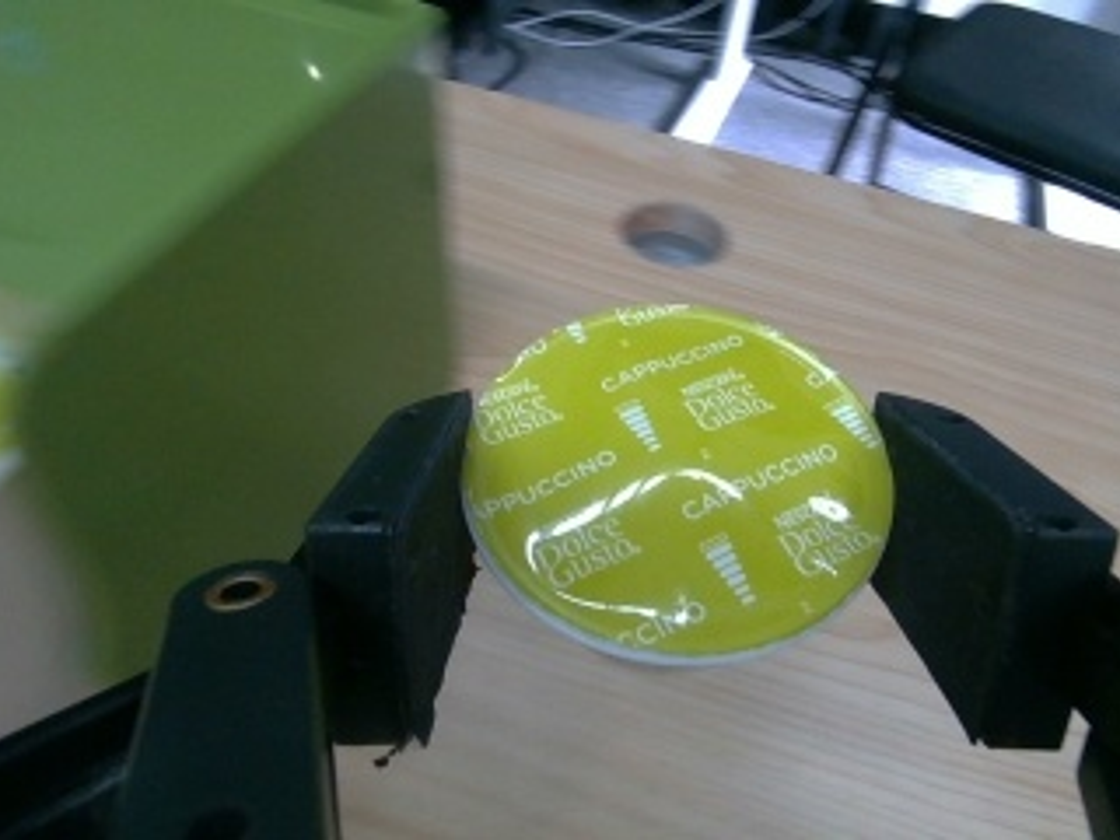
the yellow-green capsule lid aperture needed (cm) = 5
